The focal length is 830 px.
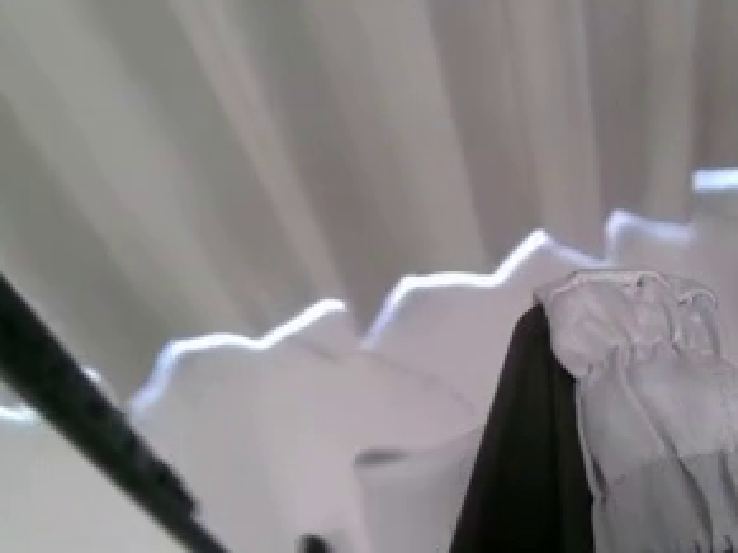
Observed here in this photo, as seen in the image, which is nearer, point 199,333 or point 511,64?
point 511,64

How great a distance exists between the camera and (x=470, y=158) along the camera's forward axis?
1298mm

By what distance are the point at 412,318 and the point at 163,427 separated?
1.464ft

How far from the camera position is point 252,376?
1.441m

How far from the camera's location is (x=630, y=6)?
1151mm

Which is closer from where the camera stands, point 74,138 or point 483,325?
point 74,138

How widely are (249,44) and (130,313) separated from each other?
519 mm

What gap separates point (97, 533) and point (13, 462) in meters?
0.230

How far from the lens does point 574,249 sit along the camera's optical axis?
1.434 metres

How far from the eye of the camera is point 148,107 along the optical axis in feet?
3.819

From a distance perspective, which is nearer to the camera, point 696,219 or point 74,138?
point 74,138

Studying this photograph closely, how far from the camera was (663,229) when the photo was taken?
142.3 centimetres

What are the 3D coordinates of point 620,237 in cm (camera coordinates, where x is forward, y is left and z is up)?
(143.9, -45.2, 7.2)

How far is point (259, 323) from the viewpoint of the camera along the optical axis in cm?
146.3

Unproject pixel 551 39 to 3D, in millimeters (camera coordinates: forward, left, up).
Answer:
(1165, -261, 335)

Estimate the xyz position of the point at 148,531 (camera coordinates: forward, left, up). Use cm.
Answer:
(128.9, 32.7, -38.8)

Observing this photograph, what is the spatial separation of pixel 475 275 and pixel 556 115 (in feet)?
1.088

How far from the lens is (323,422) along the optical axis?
52.66 inches

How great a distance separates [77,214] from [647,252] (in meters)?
0.909

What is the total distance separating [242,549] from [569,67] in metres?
0.848

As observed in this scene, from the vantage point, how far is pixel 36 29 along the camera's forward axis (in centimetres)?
107.4
